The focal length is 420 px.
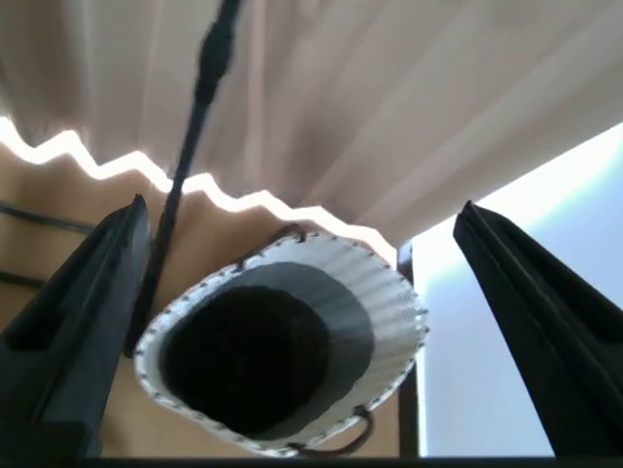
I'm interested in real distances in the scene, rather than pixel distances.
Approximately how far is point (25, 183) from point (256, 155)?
1.823ft

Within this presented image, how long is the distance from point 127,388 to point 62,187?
506 mm

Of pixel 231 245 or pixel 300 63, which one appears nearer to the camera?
pixel 300 63

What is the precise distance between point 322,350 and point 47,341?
3.358ft

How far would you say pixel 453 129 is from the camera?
3.091 ft

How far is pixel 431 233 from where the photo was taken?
127.9 cm

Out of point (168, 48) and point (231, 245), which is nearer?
point (168, 48)

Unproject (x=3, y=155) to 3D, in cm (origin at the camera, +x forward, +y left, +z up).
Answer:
(94.3, 73.0, 18.6)

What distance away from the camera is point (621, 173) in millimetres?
851

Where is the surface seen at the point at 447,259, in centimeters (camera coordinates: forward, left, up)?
(120.4, -37.0, -7.0)

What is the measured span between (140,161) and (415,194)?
2.433 ft

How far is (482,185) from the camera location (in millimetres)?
1111

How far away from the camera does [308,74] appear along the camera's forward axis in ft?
2.60

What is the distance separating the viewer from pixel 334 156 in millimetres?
1062

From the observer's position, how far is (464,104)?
874mm

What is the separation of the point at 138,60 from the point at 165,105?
12.8 cm

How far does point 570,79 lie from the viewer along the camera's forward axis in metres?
0.80

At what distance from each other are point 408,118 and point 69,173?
2.652ft

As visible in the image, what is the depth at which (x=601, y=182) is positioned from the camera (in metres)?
0.88

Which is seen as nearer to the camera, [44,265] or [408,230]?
[44,265]

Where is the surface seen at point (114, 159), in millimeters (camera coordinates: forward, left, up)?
(1051, 505, 191)
